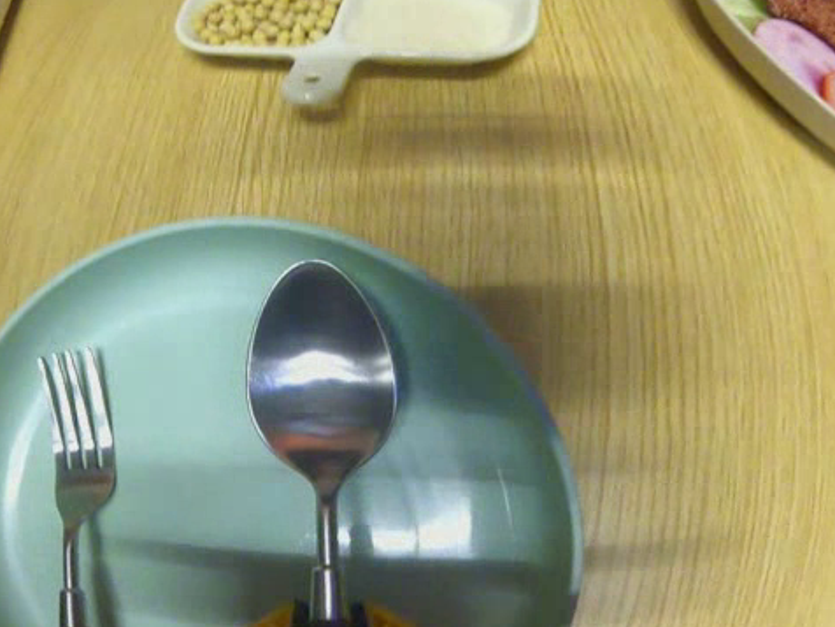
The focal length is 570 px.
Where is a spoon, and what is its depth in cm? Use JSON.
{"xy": [321, 362], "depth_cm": 16.4}
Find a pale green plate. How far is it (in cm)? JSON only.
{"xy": [462, 517], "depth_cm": 16.4}
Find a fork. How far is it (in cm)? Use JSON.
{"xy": [72, 367], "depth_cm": 18.9}
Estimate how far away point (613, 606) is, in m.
0.164
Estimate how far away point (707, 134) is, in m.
0.177
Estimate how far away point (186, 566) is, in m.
0.179
